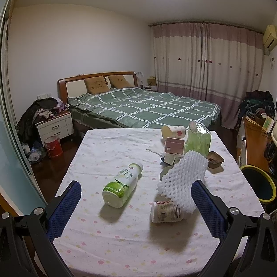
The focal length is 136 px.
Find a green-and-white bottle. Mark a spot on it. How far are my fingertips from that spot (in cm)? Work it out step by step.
Where the fingertips would meet: pixel (134, 180), depth ≈ 13.1 cm
Green-and-white bottle: pixel (122, 185), depth ≈ 29.9 cm
Ahead = object depth − fingertip depth = 29.9 − 13.1 = 16.8 cm
Right of the fingertips ≈ -2.6 cm
Down from the fingertips ≈ 5.7 cm
Total distance = √(ahead² + right² + down²) = √(16.8² + (-2.6)² + 5.7²) = 17.9 cm
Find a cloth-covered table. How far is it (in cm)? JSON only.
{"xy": [114, 242], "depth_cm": 22.2}
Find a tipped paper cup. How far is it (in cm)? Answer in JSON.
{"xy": [170, 132], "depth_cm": 51.8}
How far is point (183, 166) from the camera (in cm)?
28.5
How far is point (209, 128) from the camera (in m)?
1.310
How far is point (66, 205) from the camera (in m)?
0.081
